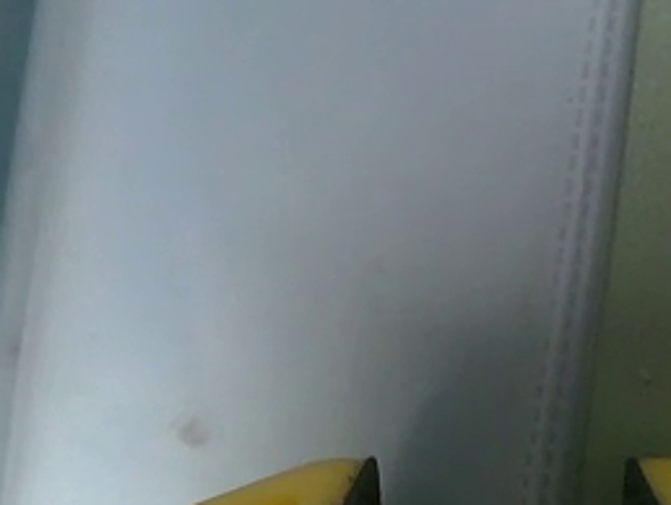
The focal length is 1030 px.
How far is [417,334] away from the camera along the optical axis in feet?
0.32

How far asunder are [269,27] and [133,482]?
4.7cm

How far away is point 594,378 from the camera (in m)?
0.09

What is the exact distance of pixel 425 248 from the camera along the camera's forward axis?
96mm

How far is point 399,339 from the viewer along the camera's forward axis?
9.8 centimetres

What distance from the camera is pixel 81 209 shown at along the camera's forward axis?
110 mm

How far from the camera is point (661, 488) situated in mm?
82

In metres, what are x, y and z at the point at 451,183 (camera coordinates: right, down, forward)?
(0.011, -0.006, 0.095)

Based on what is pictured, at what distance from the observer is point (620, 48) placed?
0.291ft

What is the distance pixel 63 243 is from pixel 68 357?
0.01 m

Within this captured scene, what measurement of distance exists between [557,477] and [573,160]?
0.03 meters

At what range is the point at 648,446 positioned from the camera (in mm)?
92

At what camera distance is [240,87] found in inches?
4.01

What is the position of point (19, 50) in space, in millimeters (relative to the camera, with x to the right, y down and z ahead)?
(-33, -22, 113)

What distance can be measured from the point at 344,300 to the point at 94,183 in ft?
0.10

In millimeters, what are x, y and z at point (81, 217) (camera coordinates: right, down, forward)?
(-25, -4, 110)
